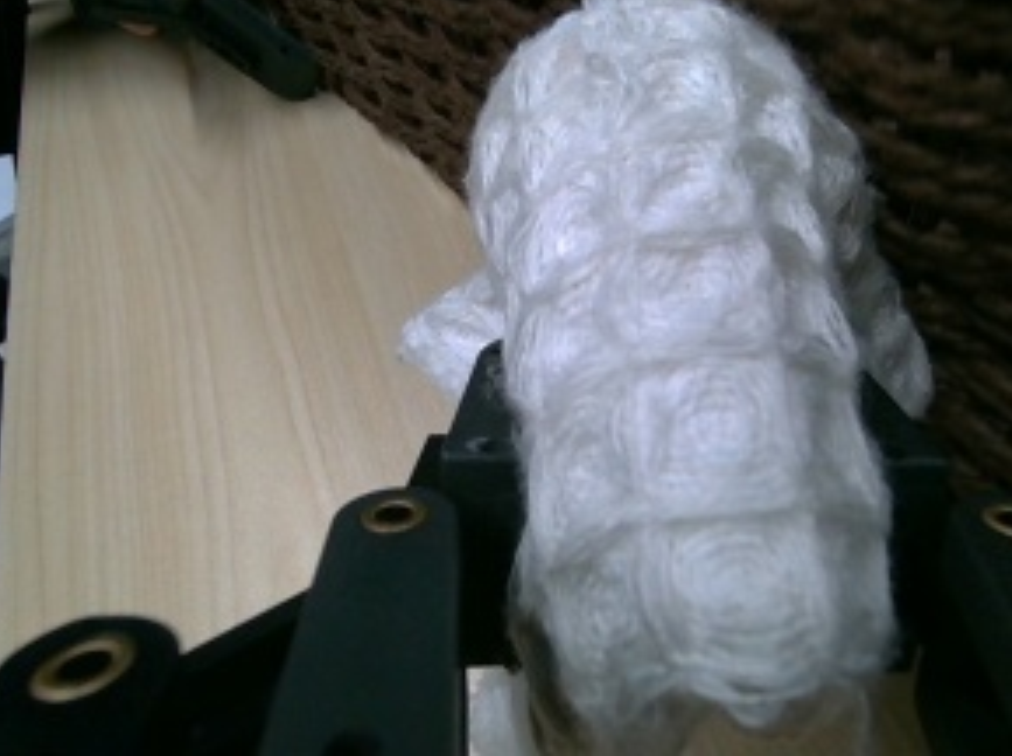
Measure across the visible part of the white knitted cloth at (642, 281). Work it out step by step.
Actual size ≈ 6.6 cm
Edges: (545, 33), (807, 698)
Size in the image = √((807 − 545)² + (698 − 33)²) = 715 px
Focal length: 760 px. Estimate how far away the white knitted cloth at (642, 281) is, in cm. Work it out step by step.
Depth = focal length × actual size / size in the image = 760 × 6.6 / 715 = 7.0 cm
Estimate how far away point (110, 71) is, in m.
0.311
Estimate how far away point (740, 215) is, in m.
0.067
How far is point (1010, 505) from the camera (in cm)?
7.0
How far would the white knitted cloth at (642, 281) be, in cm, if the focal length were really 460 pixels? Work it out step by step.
Depth = focal length × actual size / size in the image = 460 × 6.6 / 715 = 4.2 cm
